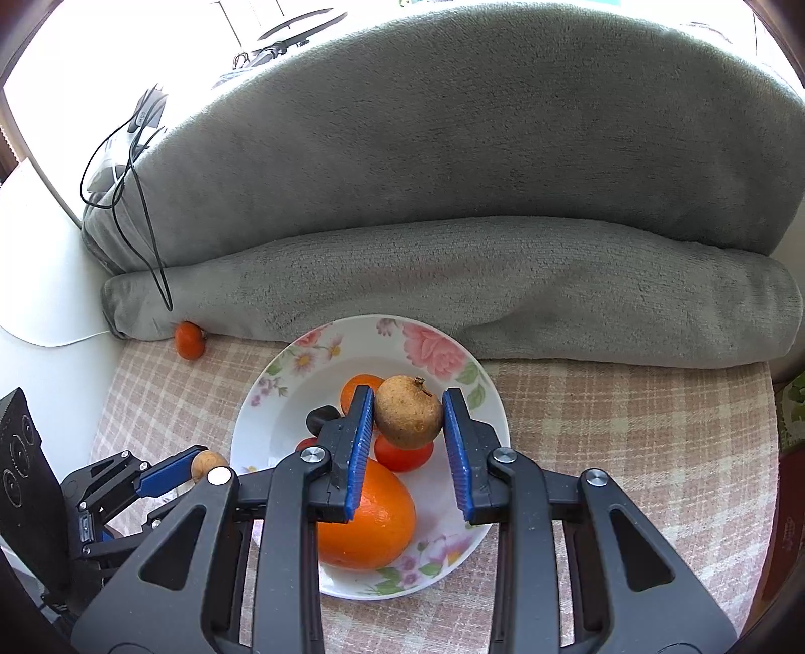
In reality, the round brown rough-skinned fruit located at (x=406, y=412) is 0.9 inches wide.
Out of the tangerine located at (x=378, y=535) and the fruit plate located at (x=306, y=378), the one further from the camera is the fruit plate.
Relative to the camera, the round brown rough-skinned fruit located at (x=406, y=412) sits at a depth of 4.4 inches.
